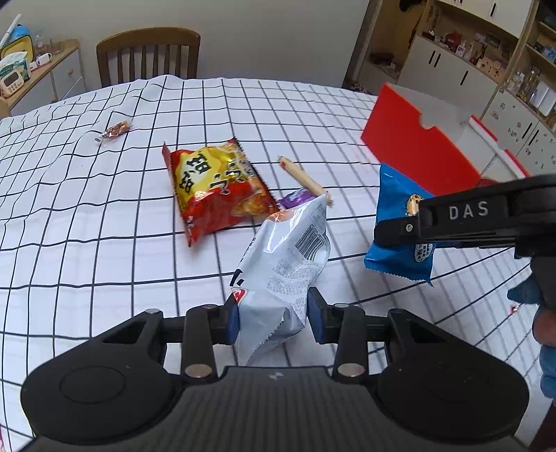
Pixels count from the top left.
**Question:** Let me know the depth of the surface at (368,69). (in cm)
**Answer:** around 236.5 centimetres

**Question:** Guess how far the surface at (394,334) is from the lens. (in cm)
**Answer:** around 7.7 centimetres

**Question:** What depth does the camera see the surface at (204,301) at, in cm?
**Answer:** around 19.0 centimetres

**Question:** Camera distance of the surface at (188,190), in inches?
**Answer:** around 7.5 inches

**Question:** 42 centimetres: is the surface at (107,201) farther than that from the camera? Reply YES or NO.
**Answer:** NO

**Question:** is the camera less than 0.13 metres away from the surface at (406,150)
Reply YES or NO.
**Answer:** NO

